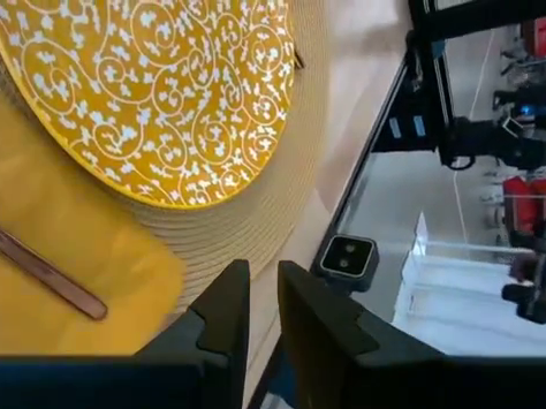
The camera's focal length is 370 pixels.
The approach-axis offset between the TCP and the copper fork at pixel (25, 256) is 5.2 cm.
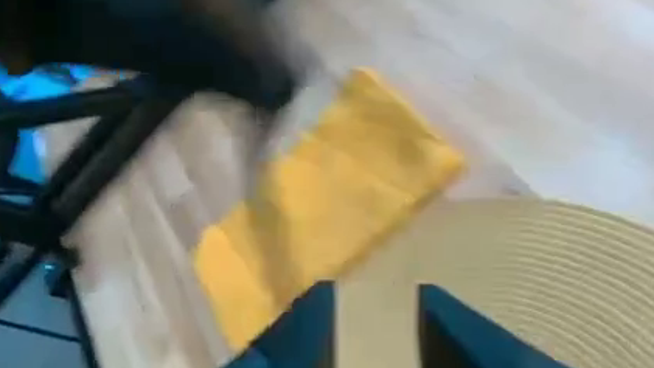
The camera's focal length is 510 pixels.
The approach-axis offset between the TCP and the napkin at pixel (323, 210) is 28.0 cm.
